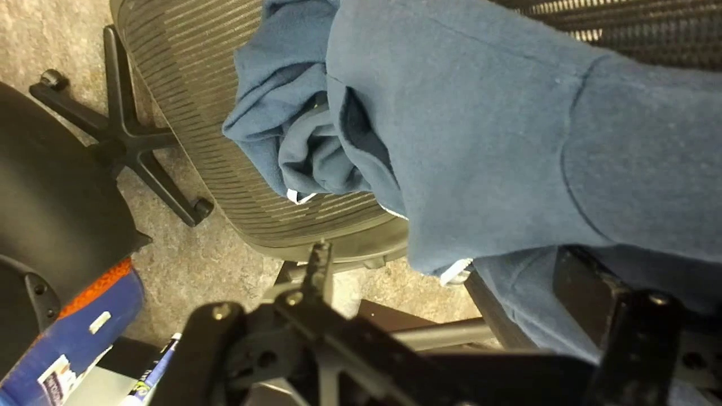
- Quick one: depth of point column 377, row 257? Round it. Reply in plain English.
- The depth of point column 377, row 257 is 25 inches.
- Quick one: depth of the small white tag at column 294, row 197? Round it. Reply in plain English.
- The depth of the small white tag at column 294, row 197 is 26 inches.
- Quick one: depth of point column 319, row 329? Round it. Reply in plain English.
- The depth of point column 319, row 329 is 4 inches.
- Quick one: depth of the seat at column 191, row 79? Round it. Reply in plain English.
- The depth of the seat at column 191, row 79 is 26 inches.
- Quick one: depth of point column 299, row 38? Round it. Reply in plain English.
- The depth of point column 299, row 38 is 19 inches.
